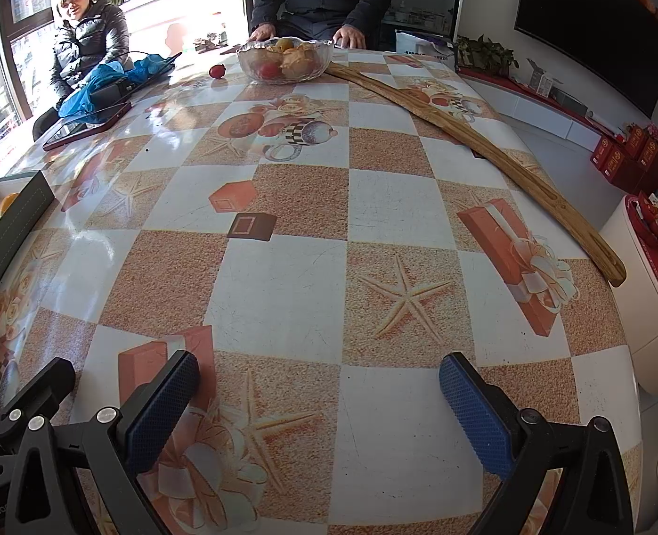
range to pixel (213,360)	4.4 inches.
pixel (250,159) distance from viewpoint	7.8 inches.
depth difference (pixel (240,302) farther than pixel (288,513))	2.0 inches.
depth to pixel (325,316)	5.0 inches.
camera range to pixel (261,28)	31.8 inches.
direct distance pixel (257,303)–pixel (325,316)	1.2 inches.
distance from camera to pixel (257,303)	5.1 inches.
